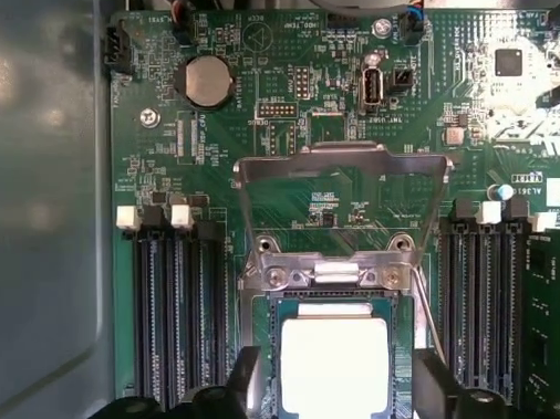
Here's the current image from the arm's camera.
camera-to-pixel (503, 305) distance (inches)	7
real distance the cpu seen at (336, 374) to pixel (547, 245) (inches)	4
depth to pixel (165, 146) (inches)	7
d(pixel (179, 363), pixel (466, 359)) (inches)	5
